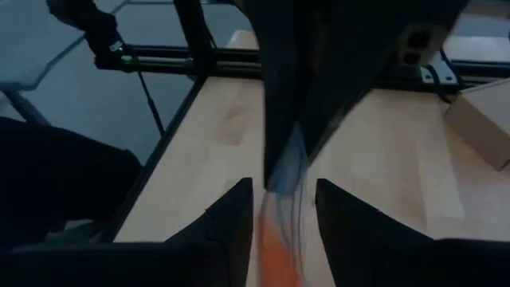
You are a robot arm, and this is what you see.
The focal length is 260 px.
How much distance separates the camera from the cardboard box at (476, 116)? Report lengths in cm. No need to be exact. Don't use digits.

thirty-four centimetres

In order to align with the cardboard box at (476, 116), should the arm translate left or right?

right

